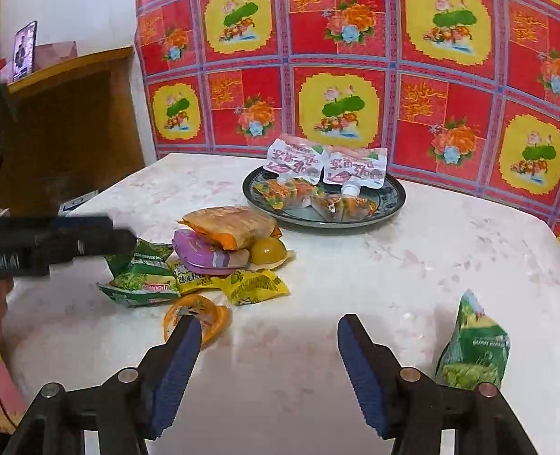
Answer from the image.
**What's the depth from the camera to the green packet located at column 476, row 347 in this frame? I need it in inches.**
4.2 in

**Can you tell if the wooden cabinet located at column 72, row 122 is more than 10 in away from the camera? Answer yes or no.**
yes

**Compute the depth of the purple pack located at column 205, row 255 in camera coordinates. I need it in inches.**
7.0 in

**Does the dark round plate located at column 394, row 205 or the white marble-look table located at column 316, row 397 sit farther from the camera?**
the dark round plate

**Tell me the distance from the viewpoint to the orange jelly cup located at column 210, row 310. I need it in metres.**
0.163 m

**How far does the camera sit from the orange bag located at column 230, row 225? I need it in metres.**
0.179 m

